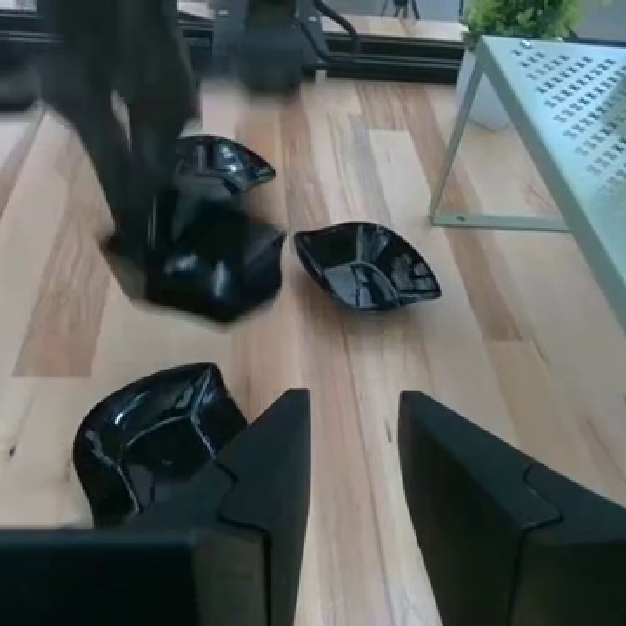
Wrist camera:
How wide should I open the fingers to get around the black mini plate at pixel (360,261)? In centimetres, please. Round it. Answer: 8 centimetres.
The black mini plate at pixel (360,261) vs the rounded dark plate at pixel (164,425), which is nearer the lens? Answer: The rounded dark plate.
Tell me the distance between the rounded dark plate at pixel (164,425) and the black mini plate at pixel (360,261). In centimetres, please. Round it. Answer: 19 centimetres.
